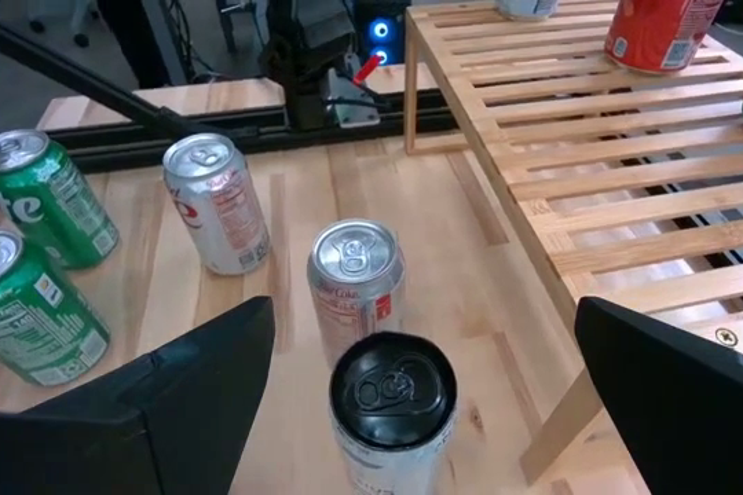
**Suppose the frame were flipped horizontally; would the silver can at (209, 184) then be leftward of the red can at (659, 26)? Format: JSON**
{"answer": "no"}

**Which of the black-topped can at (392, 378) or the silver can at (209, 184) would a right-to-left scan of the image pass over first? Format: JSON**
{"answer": "the black-topped can"}

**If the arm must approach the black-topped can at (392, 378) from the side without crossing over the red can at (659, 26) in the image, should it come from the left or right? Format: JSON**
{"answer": "left"}

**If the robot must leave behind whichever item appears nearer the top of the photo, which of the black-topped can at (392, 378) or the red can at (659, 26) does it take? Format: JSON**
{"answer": "the black-topped can"}

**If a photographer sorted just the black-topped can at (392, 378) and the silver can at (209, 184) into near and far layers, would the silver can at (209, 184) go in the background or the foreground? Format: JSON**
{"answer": "the background"}

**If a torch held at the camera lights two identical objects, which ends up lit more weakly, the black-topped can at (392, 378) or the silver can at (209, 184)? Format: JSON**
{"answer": "the silver can"}

